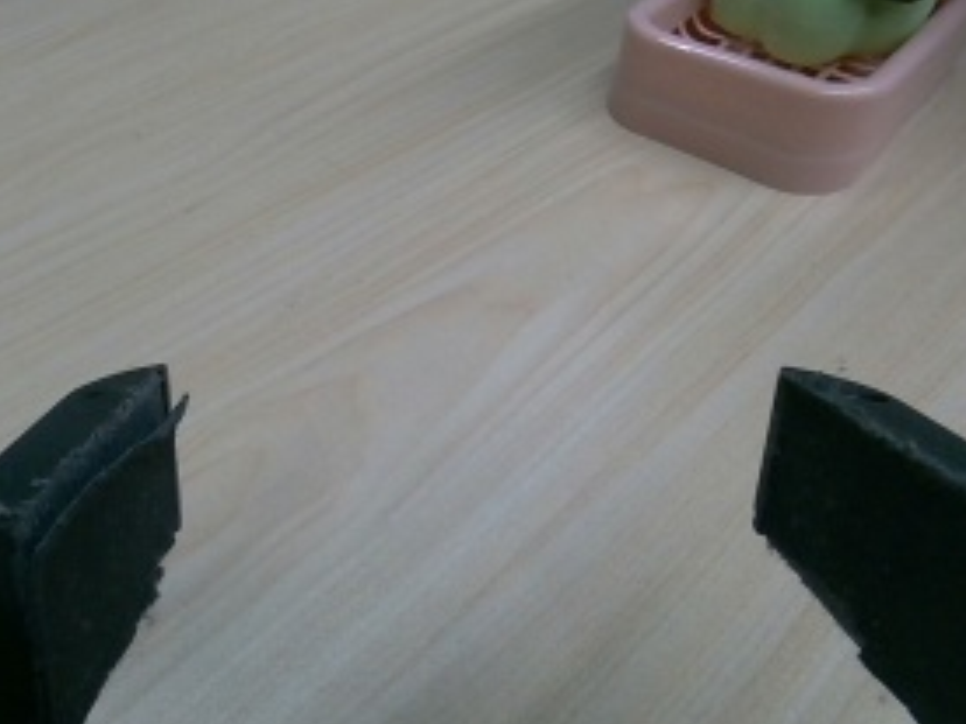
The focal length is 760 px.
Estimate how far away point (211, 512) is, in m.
0.18
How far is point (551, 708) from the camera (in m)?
0.14
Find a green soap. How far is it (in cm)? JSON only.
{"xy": [792, 5], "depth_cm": 23.6}
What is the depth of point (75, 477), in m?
0.07
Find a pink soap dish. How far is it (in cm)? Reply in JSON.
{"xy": [775, 120], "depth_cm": 22.8}
